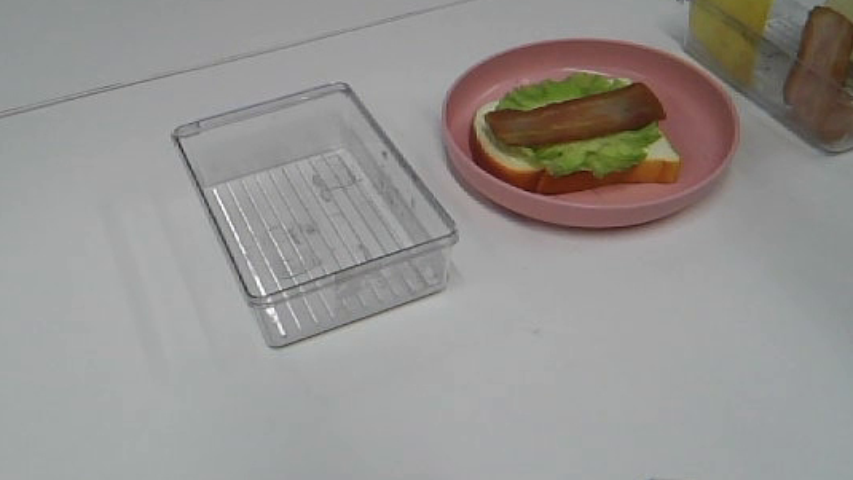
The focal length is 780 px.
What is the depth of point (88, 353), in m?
0.480
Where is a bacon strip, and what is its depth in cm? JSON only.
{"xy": [630, 107], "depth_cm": 56.4}
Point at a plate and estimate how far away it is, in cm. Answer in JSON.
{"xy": [702, 123], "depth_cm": 58.3}
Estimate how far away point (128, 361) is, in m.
0.474
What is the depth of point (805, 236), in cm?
52.0
